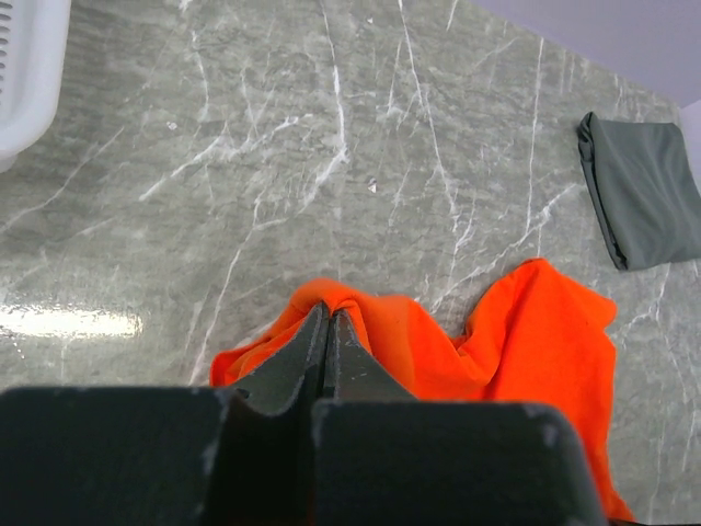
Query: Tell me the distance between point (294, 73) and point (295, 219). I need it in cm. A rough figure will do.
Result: roughly 14 centimetres
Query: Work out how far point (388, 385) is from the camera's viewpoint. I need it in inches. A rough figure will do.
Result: roughly 3 inches
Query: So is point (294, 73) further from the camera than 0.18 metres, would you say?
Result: yes
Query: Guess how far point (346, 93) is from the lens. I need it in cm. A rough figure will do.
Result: roughly 41 centimetres
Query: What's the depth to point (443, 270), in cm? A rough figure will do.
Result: roughly 41 centimetres
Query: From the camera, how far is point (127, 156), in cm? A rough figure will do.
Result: roughly 31 centimetres
